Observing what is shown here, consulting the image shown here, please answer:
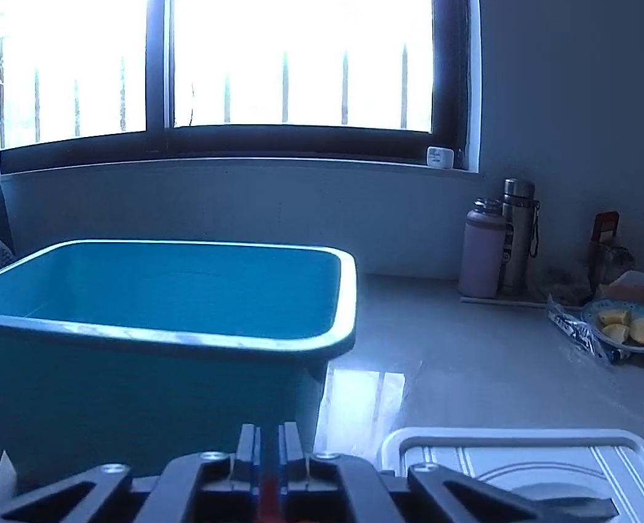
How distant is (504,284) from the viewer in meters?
0.881

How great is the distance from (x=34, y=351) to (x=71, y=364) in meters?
0.029

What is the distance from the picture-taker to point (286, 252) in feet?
1.404

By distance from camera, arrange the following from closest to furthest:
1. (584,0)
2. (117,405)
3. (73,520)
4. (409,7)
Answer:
(73,520) < (117,405) < (584,0) < (409,7)

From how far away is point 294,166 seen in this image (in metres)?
0.942

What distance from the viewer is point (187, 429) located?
25.8cm

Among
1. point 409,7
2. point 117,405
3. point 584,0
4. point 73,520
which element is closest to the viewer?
point 73,520

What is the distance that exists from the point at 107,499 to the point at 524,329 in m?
0.770

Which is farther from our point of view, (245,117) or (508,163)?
(245,117)

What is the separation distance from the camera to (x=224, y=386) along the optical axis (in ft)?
0.799

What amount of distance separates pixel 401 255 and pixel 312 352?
75.3 centimetres

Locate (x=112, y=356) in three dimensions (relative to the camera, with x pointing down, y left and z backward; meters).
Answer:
(0.052, 0.120, -0.241)

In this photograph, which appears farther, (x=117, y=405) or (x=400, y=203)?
(x=400, y=203)

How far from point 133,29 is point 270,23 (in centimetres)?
34.7

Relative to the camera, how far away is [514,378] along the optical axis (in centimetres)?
56.1

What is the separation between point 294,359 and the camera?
23.0cm

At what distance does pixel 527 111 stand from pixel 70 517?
99.9cm

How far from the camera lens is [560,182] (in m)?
0.881

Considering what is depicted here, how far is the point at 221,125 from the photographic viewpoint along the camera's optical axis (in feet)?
3.430

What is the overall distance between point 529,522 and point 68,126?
128.6 cm

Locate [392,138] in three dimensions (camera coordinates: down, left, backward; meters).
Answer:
(-0.288, -0.165, -1.039)

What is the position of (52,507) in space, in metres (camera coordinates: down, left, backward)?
(0.042, 0.047, -0.062)

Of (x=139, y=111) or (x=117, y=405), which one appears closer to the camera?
(x=117, y=405)
